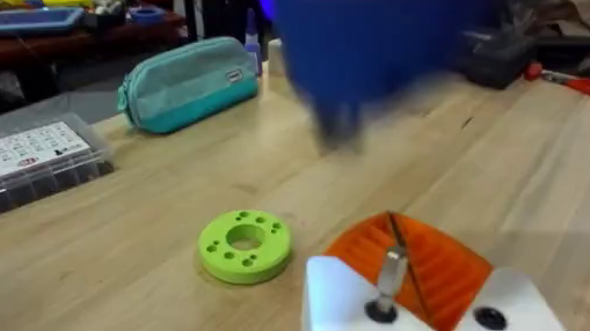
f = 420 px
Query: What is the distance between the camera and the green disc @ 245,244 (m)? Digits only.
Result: 0.421
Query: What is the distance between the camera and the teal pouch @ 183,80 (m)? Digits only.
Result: 0.620
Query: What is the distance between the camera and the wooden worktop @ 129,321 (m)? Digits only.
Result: 0.350
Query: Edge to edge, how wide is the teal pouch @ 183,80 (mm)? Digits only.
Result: 104
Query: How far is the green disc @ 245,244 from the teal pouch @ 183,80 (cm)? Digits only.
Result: 31.9
